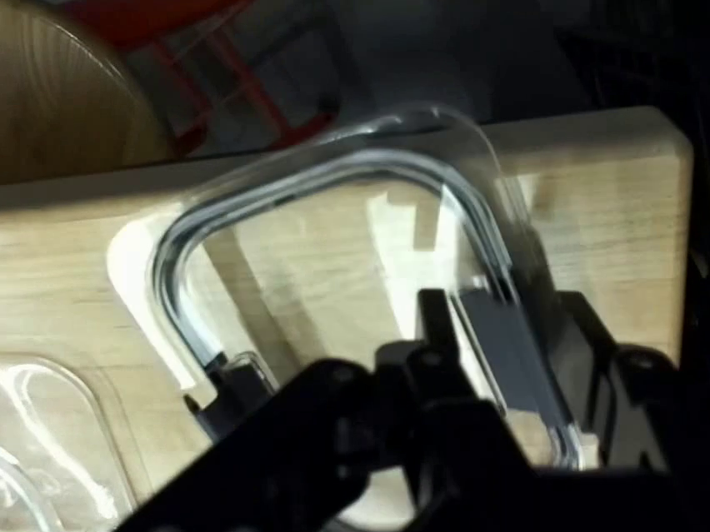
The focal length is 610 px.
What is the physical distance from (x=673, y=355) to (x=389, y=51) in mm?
968

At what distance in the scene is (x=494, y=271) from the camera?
0.604ft

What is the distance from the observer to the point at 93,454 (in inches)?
11.86

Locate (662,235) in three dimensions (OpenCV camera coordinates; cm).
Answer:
(9.7, -1.0, 18.8)

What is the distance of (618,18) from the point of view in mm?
979

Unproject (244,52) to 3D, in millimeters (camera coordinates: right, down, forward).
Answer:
(-201, -392, 1143)

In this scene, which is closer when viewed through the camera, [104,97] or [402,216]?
[402,216]

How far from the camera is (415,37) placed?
1060mm

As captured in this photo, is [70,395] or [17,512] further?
[17,512]

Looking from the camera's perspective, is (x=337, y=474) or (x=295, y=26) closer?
(x=337, y=474)

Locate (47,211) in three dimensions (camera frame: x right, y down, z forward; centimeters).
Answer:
(-11.5, -2.0, 23.8)

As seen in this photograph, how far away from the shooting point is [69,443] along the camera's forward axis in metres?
0.300

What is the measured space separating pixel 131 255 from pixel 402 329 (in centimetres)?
10.6

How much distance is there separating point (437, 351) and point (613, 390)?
38mm

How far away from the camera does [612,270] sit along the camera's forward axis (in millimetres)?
198

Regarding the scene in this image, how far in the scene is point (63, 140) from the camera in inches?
23.65

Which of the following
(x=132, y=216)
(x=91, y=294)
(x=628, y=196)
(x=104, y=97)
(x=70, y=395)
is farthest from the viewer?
(x=104, y=97)

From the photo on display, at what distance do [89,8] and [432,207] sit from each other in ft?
1.726

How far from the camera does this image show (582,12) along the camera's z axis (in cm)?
99.1

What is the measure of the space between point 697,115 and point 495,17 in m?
0.674

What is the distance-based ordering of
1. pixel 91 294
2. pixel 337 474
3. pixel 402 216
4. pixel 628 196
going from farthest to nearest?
pixel 91 294 → pixel 402 216 → pixel 628 196 → pixel 337 474

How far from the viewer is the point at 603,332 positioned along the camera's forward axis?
13.9 cm

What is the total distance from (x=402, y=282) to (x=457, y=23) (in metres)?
0.930
